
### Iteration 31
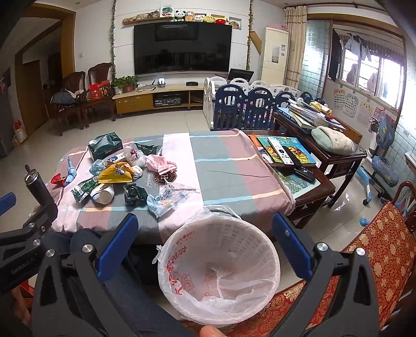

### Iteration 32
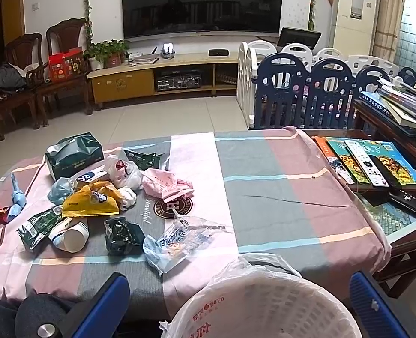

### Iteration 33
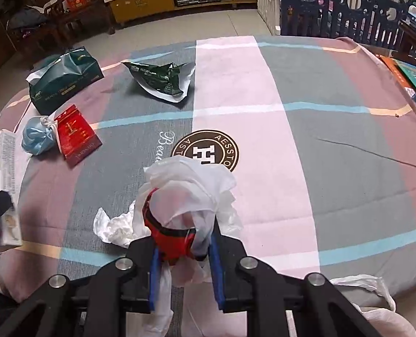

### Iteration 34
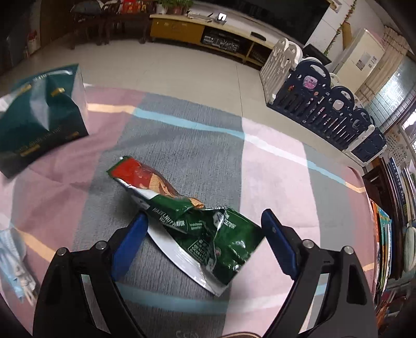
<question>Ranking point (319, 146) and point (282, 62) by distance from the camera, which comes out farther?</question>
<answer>point (319, 146)</answer>
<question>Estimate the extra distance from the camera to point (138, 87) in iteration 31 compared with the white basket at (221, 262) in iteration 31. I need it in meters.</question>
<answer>Point (138, 87) in iteration 31 is 1.76 m farther back.</answer>
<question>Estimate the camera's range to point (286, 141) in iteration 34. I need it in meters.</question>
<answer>That's 0.25 m.</answer>
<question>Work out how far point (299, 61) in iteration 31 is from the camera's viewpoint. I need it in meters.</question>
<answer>2.04 m from the camera.</answer>
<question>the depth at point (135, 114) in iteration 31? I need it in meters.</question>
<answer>It's 2.40 m away.</answer>
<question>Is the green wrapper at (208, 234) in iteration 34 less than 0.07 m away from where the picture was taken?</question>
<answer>no</answer>
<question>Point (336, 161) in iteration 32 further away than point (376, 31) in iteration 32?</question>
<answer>no</answer>
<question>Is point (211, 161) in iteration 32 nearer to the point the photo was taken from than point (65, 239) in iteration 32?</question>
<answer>no</answer>
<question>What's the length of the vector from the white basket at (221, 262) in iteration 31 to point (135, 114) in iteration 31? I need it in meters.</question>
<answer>It's about 2.59 m.</answer>
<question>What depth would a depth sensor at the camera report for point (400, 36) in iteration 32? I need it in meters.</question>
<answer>I'd say 2.16 m.</answer>
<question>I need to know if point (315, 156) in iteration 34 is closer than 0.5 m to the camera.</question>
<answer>yes</answer>
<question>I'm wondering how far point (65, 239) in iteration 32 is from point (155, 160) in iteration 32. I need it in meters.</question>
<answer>Roughly 0.29 m.</answer>
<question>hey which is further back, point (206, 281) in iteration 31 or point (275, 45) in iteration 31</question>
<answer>Point (275, 45) in iteration 31 is further.</answer>
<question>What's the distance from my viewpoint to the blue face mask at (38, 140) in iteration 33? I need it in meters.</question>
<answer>0.28 m, roughly.</answer>
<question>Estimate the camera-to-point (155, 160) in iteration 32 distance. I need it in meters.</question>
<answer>The depth is 0.63 m.</answer>
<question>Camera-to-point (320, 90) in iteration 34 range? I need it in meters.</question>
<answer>It's 0.92 m away.</answer>
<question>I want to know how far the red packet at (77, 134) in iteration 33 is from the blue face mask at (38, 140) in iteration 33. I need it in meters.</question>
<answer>~0.08 m</answer>
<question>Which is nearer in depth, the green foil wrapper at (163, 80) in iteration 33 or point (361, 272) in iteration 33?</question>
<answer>Point (361, 272) in iteration 33 is in front.</answer>
